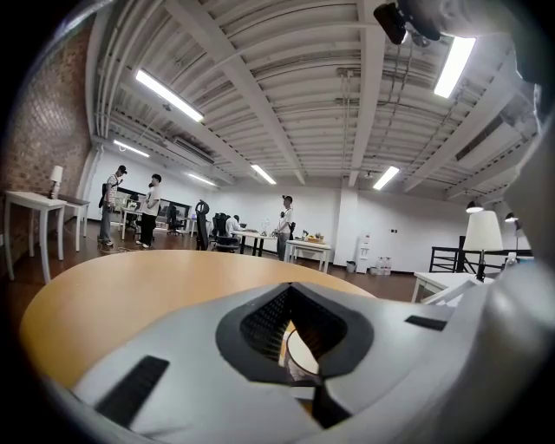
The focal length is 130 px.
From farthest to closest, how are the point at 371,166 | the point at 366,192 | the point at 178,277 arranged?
1. the point at 366,192
2. the point at 371,166
3. the point at 178,277

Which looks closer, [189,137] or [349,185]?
[189,137]

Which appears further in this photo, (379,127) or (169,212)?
(169,212)

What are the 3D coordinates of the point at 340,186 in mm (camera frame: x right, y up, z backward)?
(1681, 982, -3915)

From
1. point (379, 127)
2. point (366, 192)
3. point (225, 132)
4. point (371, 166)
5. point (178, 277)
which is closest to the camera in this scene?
point (178, 277)

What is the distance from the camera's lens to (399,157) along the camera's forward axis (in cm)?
223.1

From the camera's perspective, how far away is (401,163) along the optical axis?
7.908 feet

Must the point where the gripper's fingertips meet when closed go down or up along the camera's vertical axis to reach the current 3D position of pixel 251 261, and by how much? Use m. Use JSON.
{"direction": "down", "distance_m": 0.171}

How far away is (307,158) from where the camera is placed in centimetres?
322.1

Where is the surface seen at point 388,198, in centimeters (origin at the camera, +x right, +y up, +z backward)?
(302.4, 59.0, -333.2)

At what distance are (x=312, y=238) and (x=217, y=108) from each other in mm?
3641

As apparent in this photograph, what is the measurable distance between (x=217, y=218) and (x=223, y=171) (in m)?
2.272

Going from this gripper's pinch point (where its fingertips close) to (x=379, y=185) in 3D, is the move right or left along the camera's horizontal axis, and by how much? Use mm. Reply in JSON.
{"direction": "right", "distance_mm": 2154}

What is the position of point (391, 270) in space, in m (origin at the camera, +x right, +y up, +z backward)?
(3.037, -1.533, -3.055)

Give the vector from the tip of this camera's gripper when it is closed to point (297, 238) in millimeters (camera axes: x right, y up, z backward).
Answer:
(259, -501, -3409)

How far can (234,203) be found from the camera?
4925mm

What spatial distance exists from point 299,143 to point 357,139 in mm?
1283

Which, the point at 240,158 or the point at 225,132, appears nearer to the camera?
the point at 225,132

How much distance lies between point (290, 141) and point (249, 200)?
279.1 cm

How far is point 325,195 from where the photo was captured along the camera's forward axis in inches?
158.39

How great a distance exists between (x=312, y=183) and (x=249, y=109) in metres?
2.891

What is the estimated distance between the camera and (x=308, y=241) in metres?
3.365

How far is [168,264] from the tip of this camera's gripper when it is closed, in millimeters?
486

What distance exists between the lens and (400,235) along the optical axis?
3.109 m

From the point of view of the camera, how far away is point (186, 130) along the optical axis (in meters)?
1.936

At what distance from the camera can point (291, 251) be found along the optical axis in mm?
2689

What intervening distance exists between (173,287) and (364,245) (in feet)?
12.486
